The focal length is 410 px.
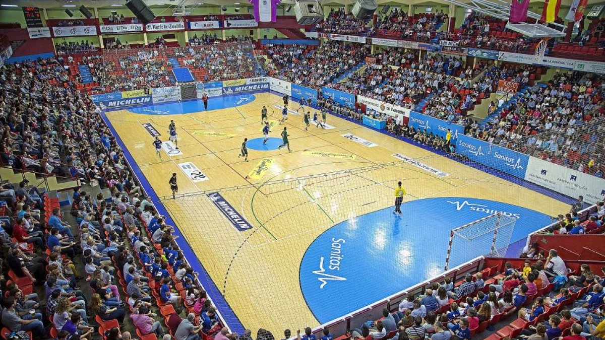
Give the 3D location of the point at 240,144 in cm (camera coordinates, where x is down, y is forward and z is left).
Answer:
(-161, 2644, 394)

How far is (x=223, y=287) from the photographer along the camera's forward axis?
12734mm

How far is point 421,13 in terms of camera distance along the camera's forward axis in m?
39.2

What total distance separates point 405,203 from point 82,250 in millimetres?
12630

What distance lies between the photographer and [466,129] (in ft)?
79.0

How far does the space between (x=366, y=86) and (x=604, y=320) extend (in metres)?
28.7

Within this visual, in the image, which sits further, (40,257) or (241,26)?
(241,26)

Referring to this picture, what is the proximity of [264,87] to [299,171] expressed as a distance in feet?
79.8

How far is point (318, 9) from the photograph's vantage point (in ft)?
78.5

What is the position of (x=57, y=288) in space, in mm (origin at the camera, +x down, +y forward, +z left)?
(2378, 8273, 4903)

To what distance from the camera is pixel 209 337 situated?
8945 mm

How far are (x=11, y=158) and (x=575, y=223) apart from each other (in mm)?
19052

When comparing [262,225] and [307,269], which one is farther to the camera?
[262,225]

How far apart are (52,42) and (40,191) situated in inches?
1211

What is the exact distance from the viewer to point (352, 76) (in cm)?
3781

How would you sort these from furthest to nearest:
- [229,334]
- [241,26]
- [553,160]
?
[241,26], [553,160], [229,334]

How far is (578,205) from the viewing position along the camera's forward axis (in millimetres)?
15570

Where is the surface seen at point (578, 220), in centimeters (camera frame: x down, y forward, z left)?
(159, 1295, -862)

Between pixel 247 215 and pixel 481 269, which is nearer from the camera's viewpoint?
pixel 481 269

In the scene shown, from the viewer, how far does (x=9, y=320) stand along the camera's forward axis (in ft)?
24.1

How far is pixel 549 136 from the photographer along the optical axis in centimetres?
2098

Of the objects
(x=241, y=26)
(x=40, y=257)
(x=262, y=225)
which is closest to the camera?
(x=40, y=257)

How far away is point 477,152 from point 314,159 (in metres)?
8.97
